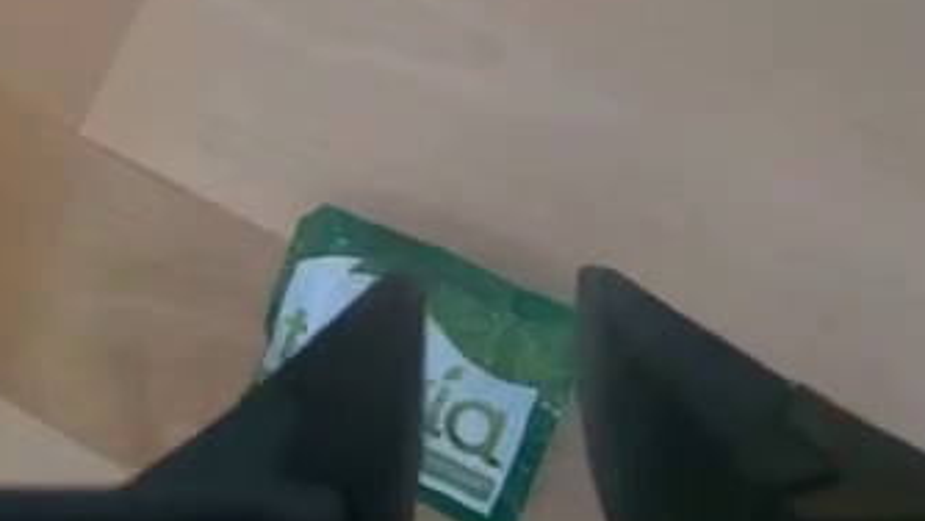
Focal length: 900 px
Operator: Vertical offset of the Truvia packet at <494, 325> w.r.t. gripper axis, gripper frame. Answer in a sentence.
Robot: On the wrist cam picture, the Truvia packet at <494, 325> is away from where the fingers aim, vertically, by 0.7 inches down.
Operator: Distance the end effector must still advance to draw level with the Truvia packet at <494, 325>? Answer in a sentence.
Robot: The forward distance from the fingertips along the gripper's pointing direction to the Truvia packet at <494, 325> is 1.1 inches.
